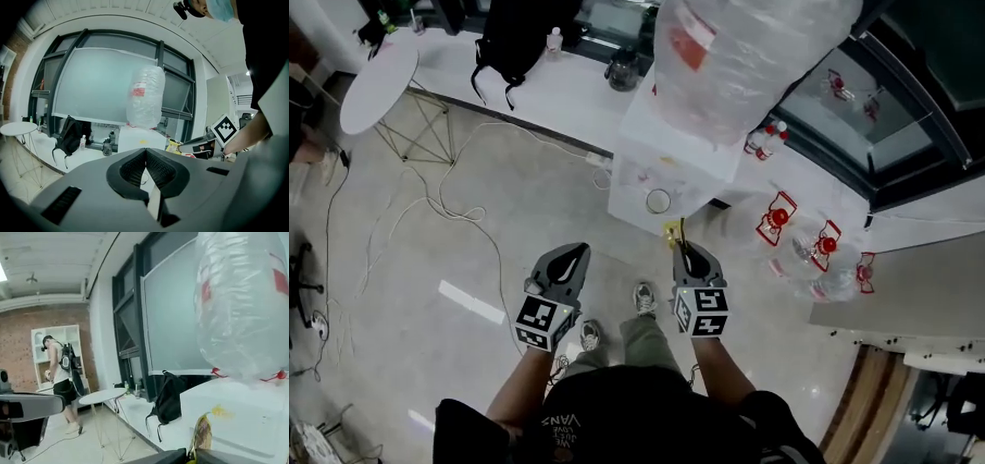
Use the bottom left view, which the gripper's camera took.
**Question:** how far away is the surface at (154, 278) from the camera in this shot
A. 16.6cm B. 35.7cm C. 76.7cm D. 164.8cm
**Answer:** D

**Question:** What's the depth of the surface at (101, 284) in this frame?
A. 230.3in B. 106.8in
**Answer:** B

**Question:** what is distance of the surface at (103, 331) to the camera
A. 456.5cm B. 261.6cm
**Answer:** B

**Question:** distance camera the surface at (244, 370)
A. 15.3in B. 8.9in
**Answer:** B

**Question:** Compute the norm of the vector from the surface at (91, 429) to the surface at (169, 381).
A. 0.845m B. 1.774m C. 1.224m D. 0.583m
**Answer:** B

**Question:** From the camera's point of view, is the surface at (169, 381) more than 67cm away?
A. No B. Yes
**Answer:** B

